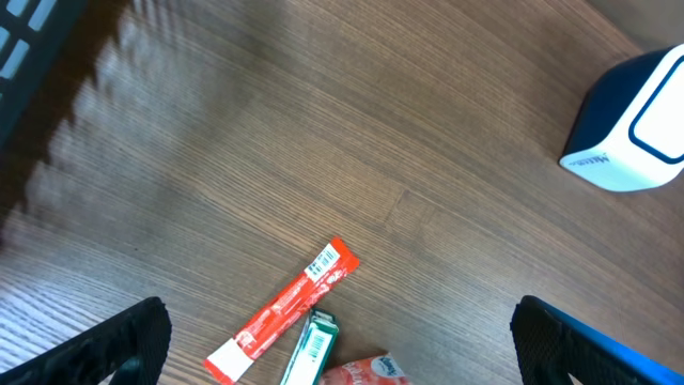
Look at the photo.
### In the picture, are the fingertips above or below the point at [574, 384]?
Above.

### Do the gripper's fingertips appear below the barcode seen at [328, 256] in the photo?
Yes.

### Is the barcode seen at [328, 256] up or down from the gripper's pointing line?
Down.

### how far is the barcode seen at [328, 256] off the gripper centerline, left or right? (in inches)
Left by 0.5 inches.

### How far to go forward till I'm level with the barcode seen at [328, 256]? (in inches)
Approximately 7.2 inches.

